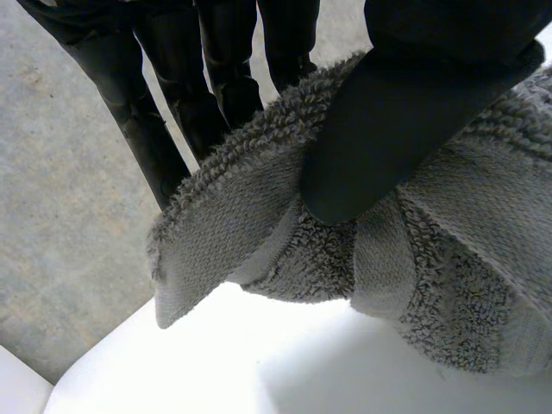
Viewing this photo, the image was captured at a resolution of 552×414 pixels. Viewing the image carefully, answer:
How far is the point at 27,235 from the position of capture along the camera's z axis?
0.565 meters

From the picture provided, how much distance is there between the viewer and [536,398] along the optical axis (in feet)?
0.556

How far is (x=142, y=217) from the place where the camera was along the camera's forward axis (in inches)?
24.65

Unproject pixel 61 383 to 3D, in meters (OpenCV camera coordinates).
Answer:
(-0.368, 0.297, 0.573)

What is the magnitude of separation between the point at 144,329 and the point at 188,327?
0.449ft

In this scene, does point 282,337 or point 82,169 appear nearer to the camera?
point 282,337

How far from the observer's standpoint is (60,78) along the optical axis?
553 mm

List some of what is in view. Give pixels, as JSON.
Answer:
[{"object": "towel", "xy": [431, 260]}]

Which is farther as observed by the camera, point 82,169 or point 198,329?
point 82,169

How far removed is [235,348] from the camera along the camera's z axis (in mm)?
349

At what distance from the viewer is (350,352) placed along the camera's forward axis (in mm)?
256

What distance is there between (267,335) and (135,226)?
394 millimetres

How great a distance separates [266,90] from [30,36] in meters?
0.399

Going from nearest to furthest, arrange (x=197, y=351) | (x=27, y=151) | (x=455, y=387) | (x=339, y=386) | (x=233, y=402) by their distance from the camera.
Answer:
1. (x=455, y=387)
2. (x=339, y=386)
3. (x=233, y=402)
4. (x=197, y=351)
5. (x=27, y=151)

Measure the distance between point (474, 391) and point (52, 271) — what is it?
25.21 inches

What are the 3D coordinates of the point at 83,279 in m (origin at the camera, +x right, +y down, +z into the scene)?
(-0.348, 0.126, 0.604)

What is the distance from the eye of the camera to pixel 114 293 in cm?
62.5

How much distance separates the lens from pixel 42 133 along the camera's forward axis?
0.553m
